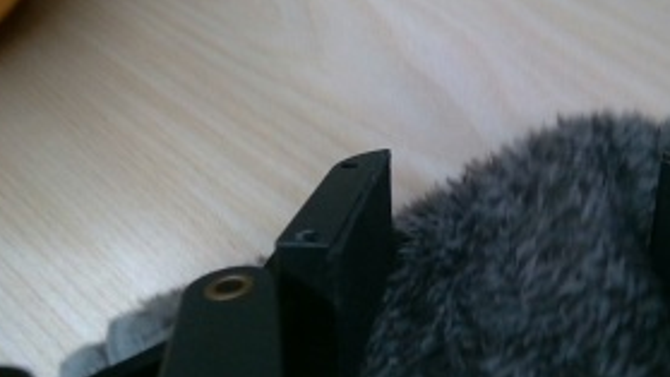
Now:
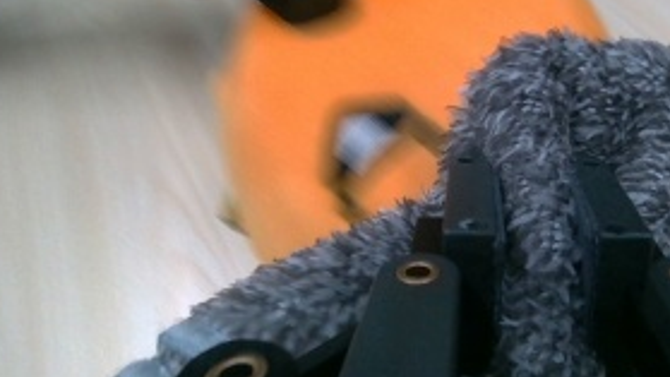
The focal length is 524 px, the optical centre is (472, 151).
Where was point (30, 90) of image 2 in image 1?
out of view
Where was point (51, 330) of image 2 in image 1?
out of view
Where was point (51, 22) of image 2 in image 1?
out of view
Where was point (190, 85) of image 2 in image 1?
out of view
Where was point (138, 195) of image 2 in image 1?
out of view
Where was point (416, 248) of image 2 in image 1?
on the gripper
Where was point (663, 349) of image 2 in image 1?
on the gripper
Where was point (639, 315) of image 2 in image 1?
on the gripper
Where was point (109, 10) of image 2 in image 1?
out of view
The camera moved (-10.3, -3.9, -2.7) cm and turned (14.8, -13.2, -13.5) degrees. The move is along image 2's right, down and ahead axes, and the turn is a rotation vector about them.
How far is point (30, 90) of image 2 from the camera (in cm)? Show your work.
In image 1: out of view, so can't triangulate
Estimated depth ≈ 26.1 cm
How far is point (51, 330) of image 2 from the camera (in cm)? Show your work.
In image 1: out of view, so can't triangulate
Estimated depth ≈ 17.9 cm
